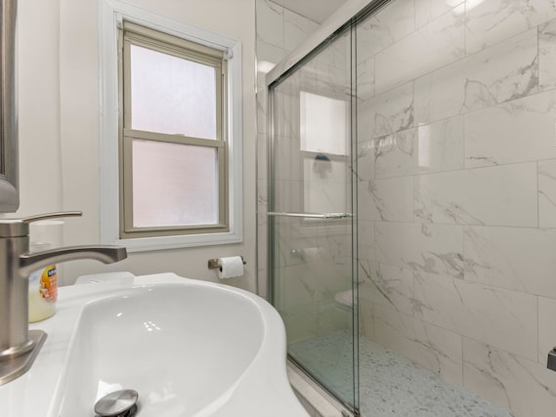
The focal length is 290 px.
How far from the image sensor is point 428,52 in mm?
1510

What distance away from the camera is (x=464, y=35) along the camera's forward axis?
135cm

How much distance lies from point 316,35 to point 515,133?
37.1 inches

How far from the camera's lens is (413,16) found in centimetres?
157

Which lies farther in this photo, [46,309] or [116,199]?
[116,199]

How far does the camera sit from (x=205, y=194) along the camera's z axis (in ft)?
4.85

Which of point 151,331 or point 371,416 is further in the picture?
point 371,416

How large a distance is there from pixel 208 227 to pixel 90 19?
94 cm

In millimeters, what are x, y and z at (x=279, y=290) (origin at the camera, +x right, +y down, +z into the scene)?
(13, 438, 1558)

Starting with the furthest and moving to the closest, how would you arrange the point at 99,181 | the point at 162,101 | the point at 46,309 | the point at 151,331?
1. the point at 162,101
2. the point at 99,181
3. the point at 151,331
4. the point at 46,309

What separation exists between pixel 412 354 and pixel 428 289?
39 cm

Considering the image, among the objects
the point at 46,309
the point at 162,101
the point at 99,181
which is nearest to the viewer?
the point at 46,309

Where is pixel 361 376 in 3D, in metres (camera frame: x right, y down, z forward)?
(0.43, 0.86, 1.48)

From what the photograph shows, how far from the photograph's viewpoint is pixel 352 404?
1.14 meters

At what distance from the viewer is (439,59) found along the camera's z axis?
1.46 meters

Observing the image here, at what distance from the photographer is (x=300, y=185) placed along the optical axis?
4.57 feet

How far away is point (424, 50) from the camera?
5.01 feet

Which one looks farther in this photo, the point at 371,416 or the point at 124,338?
the point at 371,416

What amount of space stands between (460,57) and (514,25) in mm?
224

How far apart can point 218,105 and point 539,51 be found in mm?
1390

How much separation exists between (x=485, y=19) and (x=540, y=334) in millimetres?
1364

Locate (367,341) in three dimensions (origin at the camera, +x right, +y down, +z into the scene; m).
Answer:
(0.57, 0.85, 1.83)

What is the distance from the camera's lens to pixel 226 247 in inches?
56.8
